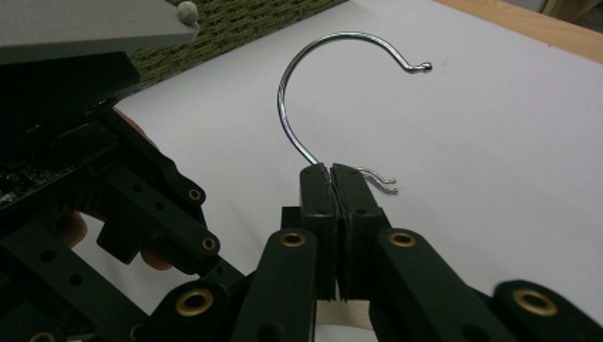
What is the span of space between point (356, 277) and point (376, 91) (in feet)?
0.772

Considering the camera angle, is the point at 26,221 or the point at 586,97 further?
the point at 586,97

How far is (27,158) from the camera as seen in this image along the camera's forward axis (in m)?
0.098

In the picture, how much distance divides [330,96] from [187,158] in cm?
13.9

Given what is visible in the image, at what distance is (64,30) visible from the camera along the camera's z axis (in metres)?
0.076

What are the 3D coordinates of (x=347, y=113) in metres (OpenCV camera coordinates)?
(0.041, -0.050, 0.271)

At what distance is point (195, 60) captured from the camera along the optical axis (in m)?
0.332

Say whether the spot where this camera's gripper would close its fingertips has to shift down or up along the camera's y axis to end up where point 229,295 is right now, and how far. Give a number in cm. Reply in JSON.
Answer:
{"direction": "down", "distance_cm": 1.7}

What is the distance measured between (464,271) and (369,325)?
2.57 inches

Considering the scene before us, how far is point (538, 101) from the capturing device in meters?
0.258

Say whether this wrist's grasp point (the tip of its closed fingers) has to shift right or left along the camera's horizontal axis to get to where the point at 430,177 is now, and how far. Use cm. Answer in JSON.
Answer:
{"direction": "right", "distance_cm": 8.4}

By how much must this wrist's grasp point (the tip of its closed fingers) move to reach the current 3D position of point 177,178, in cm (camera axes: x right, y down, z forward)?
(-5.8, -0.3, 1.0)

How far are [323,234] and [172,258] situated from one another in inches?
3.47

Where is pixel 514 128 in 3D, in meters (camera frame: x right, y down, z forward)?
(0.168, -0.033, 0.242)

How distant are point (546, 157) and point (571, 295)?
0.101 meters

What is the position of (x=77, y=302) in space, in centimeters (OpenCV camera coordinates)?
(-6.0, 3.6, 8.3)

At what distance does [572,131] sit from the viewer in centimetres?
23.5

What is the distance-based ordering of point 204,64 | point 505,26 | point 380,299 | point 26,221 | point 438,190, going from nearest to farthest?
1. point 380,299
2. point 26,221
3. point 438,190
4. point 204,64
5. point 505,26

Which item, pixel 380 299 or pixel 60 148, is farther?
pixel 60 148

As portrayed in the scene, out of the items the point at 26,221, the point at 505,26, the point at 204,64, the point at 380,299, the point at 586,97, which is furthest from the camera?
the point at 505,26

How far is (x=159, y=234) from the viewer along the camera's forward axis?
4.97 inches

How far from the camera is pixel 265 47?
348mm

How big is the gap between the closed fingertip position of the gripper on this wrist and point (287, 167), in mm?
130

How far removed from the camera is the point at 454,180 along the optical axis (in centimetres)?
21.9

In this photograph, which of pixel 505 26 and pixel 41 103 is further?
pixel 505 26

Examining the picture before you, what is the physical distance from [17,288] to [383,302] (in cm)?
9.6

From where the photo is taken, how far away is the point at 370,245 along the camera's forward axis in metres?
0.078
